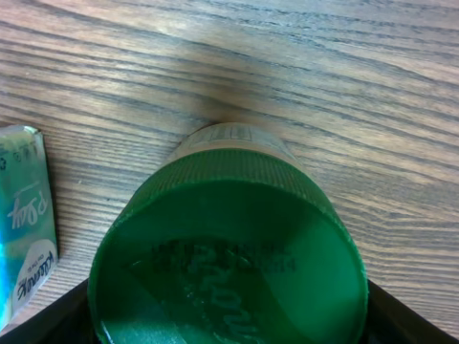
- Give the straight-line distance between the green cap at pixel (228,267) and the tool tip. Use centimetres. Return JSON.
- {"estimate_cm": 3.0}
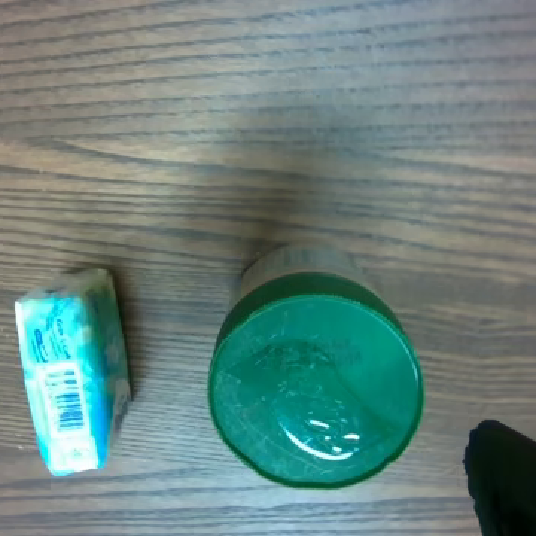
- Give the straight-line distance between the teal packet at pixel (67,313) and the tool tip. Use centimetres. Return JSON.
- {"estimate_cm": 11.2}
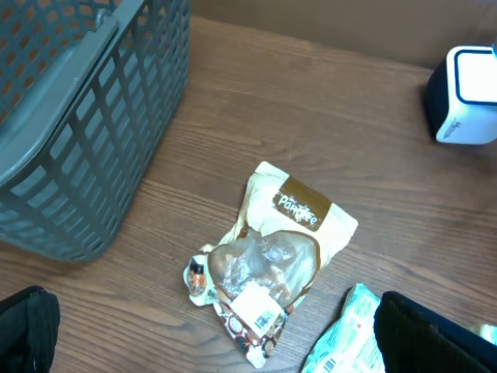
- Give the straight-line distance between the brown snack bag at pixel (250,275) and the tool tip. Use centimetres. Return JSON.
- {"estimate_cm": 30.5}
